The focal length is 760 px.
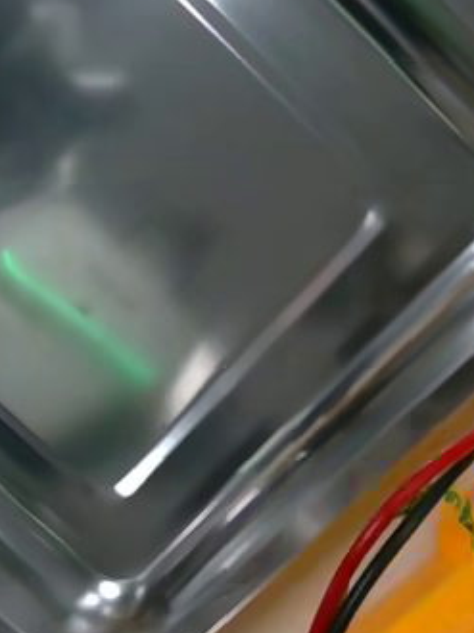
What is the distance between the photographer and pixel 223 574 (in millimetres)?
242

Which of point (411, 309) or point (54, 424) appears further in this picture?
point (54, 424)

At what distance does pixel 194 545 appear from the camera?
0.867ft

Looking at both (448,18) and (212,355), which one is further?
(212,355)

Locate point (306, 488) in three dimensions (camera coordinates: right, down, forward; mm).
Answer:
(22, 54, 233)

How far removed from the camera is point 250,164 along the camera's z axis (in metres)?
0.24

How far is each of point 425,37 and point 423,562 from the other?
6.52 inches

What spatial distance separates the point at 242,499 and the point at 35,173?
4.98 inches

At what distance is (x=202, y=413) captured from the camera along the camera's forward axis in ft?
0.85

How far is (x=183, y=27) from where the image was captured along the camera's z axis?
0.24 metres

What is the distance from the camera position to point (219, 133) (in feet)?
0.79

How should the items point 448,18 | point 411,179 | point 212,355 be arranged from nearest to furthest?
1. point 448,18
2. point 411,179
3. point 212,355

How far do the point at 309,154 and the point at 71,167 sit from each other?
0.08 m

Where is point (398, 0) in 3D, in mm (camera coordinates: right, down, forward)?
(43, -83, 212)

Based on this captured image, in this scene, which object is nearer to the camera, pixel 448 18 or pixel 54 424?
pixel 448 18

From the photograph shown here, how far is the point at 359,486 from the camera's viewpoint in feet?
0.73

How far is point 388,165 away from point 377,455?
3.41 inches

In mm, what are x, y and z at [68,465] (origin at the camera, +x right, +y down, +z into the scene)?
(-61, 54, 274)

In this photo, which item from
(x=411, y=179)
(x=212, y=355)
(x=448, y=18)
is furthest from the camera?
(x=212, y=355)

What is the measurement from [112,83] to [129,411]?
0.10 m

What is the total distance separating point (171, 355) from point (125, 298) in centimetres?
2.4

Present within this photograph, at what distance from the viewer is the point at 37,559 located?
0.911 ft

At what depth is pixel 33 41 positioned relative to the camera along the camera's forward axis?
0.25 metres
